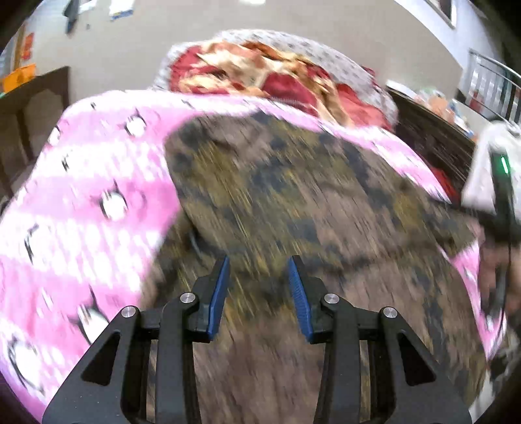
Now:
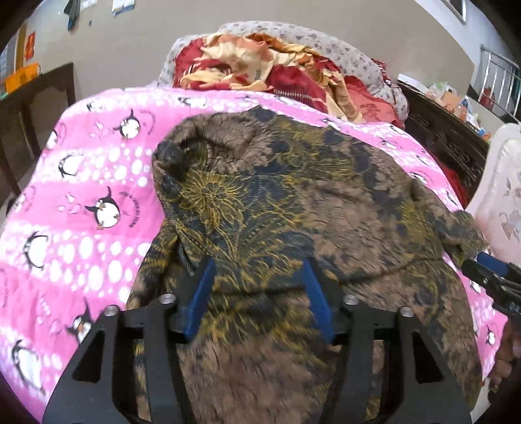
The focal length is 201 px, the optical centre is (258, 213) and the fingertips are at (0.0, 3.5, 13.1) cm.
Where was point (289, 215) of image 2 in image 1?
[293, 205]
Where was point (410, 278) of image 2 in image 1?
[407, 262]
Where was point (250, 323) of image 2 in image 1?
[265, 305]
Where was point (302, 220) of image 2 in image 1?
[305, 211]
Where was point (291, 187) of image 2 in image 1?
[293, 182]
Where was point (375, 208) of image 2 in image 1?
[370, 202]
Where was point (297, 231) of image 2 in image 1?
[302, 220]
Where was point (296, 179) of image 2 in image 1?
[297, 175]
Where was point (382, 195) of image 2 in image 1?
[375, 191]
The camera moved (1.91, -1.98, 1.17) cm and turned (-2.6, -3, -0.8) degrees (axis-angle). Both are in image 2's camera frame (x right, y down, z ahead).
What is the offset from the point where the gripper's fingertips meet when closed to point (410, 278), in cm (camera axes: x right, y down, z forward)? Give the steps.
Match in image 1: (407, 262)
Lens distortion: too large to triangulate
Depth by eye ≈ 19.3 cm
Right of the camera ≈ 19.6 cm
Down from the camera ≈ 8.4 cm
Offset = (right, down, depth) - fingertips = (19.6, 8.4, 19.3) - (0.0, 3.5, 13.1) = (19.6, 4.9, 6.2) cm
Between the fingers? no
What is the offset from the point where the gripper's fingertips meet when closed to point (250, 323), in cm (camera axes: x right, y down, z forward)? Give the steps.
Match in image 1: (265, 305)
Lens distortion: too large to triangulate
Depth by eye ≈ 14.3 cm
Right of the camera ≈ -0.6 cm
Down from the camera ≈ 8.7 cm
Offset = (right, down, depth) - fingertips = (-0.6, 8.7, 14.3) - (0.0, 3.5, 13.1) = (-0.6, 5.2, 1.2) cm
Between the fingers? no
